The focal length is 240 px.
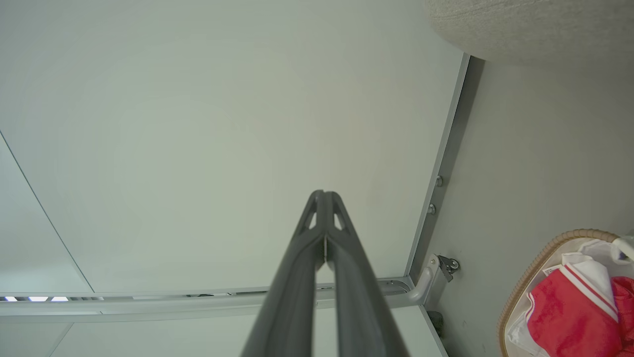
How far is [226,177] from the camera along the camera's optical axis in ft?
2.284

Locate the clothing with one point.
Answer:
(569, 313)

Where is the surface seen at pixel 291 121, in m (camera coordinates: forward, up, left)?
(0.642, 0.150, 0.066)

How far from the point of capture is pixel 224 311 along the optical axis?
78.5cm

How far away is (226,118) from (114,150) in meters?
0.314

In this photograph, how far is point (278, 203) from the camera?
0.753 meters

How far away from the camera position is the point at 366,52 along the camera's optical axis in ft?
1.897

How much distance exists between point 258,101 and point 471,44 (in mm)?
469

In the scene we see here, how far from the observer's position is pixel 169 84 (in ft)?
1.883

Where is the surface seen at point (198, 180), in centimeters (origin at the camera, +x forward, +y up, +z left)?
(69.2, -0.6, 33.7)

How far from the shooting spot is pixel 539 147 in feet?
1.587

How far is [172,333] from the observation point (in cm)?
71.9

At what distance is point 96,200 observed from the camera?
688mm

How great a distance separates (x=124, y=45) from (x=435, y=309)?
1218 millimetres

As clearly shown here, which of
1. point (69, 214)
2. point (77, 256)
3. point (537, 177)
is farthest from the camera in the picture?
point (77, 256)

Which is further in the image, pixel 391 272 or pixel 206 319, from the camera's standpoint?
pixel 391 272

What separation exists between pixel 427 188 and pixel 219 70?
683 millimetres

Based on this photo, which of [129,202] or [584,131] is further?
[129,202]
